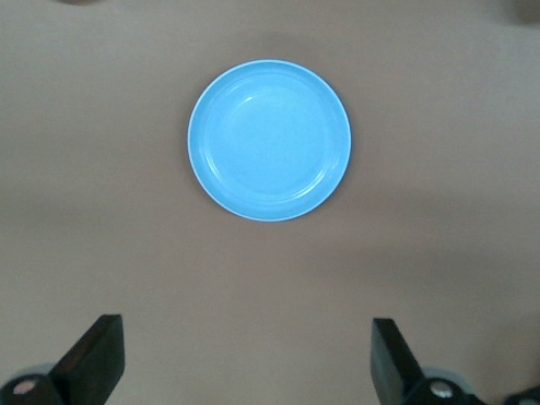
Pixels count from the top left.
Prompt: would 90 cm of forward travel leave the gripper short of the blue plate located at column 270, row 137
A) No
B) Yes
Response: A)

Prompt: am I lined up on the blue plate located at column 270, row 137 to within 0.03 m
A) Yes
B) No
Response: B)

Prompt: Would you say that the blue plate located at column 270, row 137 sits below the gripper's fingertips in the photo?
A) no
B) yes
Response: A)

